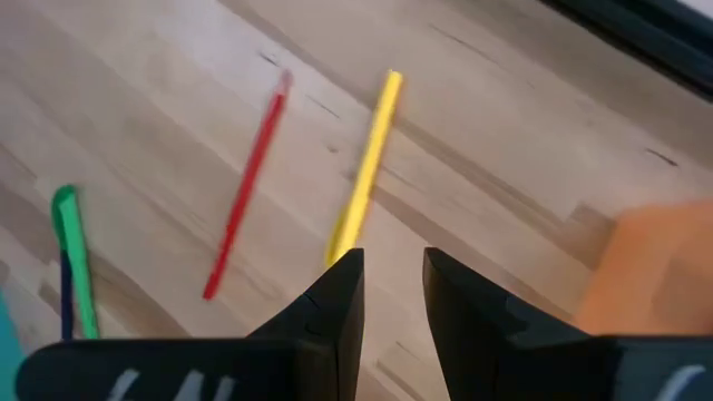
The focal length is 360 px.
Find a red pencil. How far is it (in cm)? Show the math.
Location: (246, 185)
Opposite edges: (205, 299), (288, 73)
Span in the image = √((288 - 205)² + (299 - 73)²) = 241 px
Physical span ≈ 17.7 cm
Distance from the camera = focal length × physical span / span in the image = 360 × 17.7 / 241 = 26.4 cm
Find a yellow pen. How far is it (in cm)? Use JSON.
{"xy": [364, 167], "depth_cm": 22.3}
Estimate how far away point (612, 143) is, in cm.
18.6
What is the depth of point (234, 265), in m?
0.26
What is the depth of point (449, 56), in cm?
20.5
